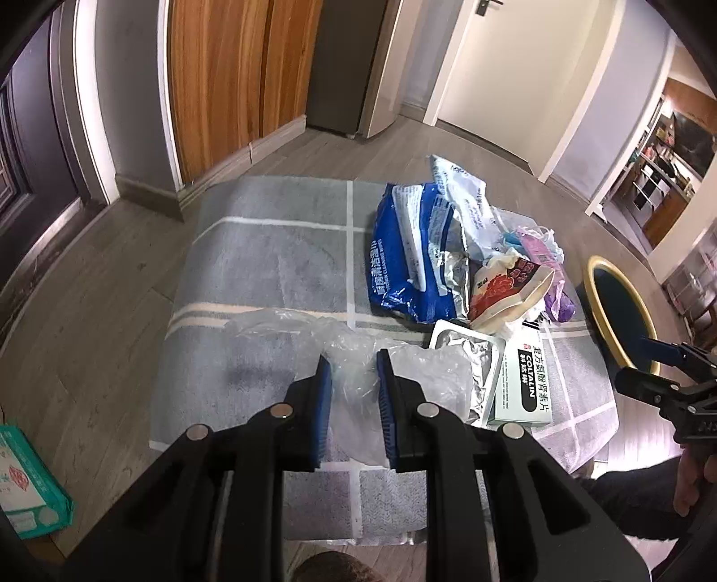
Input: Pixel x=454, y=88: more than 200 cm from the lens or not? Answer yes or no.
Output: no
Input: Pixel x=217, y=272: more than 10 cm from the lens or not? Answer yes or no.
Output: yes
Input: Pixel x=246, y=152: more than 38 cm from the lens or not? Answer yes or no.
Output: yes
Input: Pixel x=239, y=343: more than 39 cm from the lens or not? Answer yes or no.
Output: no
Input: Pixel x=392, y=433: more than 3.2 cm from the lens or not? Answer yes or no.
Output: yes
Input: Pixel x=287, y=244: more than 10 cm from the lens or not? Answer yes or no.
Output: yes
